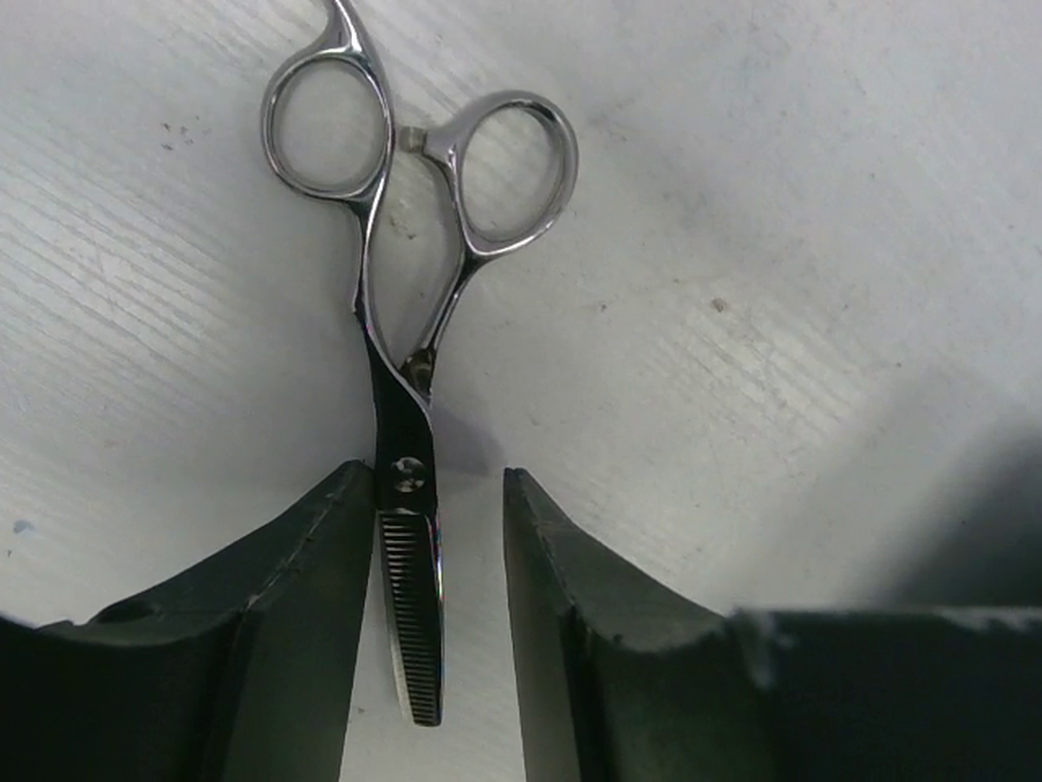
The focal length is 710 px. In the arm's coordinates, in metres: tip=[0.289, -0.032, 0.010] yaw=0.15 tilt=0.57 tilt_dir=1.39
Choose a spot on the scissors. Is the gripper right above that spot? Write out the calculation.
Scissors: pixel (402, 382)
Going straight down, the gripper lands at: (434, 480)
Error right in the image: about -0.006 m
Error up in the image: about 0.022 m
Image right, in the arm's axes = (cos(yaw), sin(yaw)) = (cos(0.15), sin(0.15)) = (0.989, 0.149)
Image up, in the arm's axes = (-sin(yaw), cos(yaw)) = (-0.149, 0.989)
Move = error right * image right + error up * image up = -0.006 * (0.989, 0.149) + 0.022 * (-0.149, 0.989) = (-0.009, 0.021) m
Target = tip + move = (0.289, -0.032) + (-0.009, 0.021) = (0.280, -0.011) m
Length of the move = sqrt((-0.009)^2 + 0.021^2) = 0.023 m
Lined up (within 0.02 m)? 0.023 >= 0.02, so no
